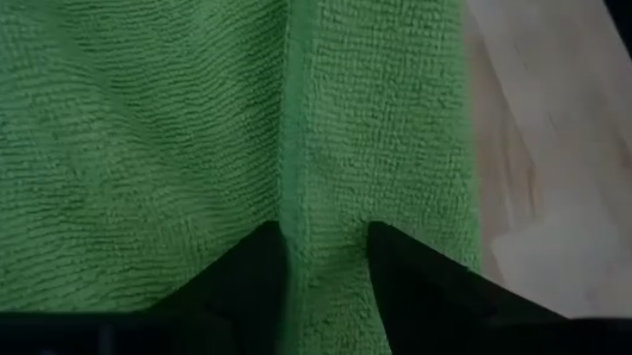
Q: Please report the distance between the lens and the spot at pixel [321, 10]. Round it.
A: 4 in
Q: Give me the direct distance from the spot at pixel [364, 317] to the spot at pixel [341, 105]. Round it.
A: 2 in
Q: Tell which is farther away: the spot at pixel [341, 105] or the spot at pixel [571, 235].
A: the spot at pixel [571, 235]
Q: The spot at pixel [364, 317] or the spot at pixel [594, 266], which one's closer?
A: the spot at pixel [364, 317]
